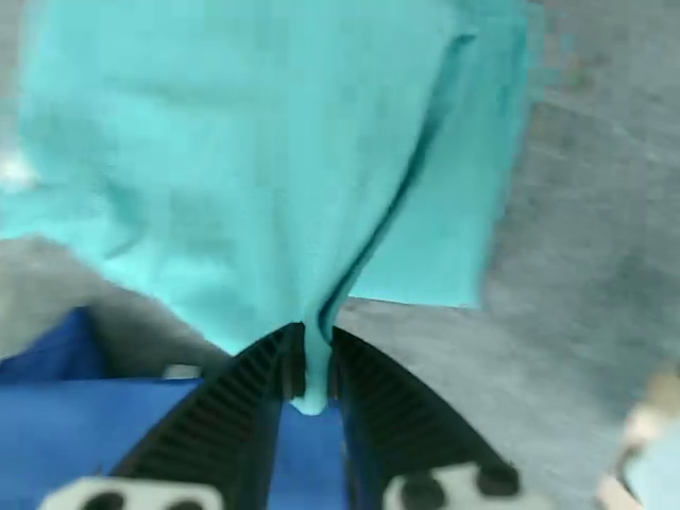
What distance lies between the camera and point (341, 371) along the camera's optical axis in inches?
4.54

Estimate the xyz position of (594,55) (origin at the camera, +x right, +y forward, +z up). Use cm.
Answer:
(9.0, 17.0, 7.1)

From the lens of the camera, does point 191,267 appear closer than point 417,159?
No

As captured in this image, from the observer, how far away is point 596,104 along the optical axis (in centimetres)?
17.4

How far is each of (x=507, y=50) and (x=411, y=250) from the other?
76mm

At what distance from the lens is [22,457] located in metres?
0.189

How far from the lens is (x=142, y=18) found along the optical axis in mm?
180

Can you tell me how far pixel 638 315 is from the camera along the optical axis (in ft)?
0.630

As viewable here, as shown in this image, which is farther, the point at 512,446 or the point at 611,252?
the point at 512,446

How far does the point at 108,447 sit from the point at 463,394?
0.510 feet

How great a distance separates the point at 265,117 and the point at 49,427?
152 millimetres

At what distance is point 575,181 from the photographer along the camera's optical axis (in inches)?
7.19

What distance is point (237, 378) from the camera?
0.352 ft

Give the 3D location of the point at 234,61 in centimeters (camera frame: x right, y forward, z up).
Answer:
(-3.8, 17.7, 7.2)

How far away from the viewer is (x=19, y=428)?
19.0cm

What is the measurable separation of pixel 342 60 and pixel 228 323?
114 mm

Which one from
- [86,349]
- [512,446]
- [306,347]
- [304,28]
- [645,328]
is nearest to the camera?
[306,347]

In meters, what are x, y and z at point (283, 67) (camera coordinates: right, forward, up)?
(-0.020, 0.174, 0.068)

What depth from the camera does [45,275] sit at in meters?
0.249

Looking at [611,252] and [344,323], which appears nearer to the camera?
[611,252]

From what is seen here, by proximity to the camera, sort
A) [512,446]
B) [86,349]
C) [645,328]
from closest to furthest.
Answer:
[645,328] → [512,446] → [86,349]

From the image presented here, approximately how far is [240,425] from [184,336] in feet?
0.519

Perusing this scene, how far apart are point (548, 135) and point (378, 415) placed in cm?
13.4
